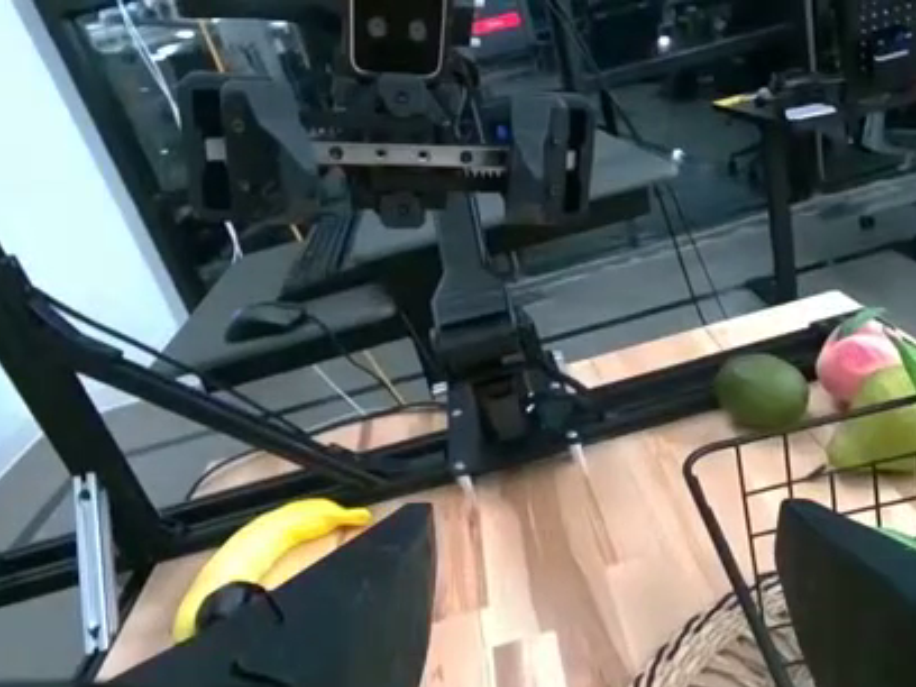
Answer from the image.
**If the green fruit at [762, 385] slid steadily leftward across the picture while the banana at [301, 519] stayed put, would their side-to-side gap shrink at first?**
Yes

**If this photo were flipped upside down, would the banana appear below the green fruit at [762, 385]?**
No

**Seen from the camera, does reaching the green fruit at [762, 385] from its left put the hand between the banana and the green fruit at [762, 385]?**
Yes

